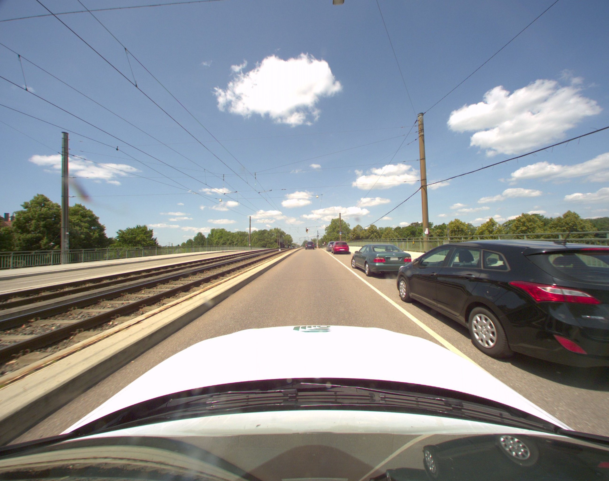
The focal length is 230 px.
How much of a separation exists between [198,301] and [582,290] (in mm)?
5820

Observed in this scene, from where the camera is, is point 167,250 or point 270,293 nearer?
point 270,293

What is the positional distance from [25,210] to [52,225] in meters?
3.75

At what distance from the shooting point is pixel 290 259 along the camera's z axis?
60.7 ft

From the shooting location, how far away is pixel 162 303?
517 centimetres

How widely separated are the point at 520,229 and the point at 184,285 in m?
93.9

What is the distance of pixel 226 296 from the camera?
624 cm

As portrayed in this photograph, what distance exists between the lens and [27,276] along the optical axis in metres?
12.9

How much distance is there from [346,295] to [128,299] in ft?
18.6

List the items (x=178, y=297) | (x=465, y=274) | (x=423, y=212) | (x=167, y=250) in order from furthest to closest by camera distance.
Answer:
1. (x=167, y=250)
2. (x=423, y=212)
3. (x=178, y=297)
4. (x=465, y=274)

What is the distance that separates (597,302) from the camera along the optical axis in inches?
87.3

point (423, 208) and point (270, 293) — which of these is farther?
point (423, 208)

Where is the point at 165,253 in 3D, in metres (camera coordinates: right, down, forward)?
(-20.43, 2.00, 32.47)

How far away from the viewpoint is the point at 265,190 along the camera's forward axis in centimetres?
1932

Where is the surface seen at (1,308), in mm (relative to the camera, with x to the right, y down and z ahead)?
(-6660, 1484, 4948)

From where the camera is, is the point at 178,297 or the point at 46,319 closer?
the point at 46,319

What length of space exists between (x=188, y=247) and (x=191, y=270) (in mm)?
31036

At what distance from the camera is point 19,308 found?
462 centimetres

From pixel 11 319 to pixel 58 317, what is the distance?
2.71 feet

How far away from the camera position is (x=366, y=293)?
6.58 m

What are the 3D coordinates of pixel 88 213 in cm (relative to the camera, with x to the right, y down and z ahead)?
(-5566, -634, 5759)

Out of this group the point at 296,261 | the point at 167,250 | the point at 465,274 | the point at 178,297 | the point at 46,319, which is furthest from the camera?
the point at 167,250

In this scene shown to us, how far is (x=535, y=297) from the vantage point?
254 centimetres
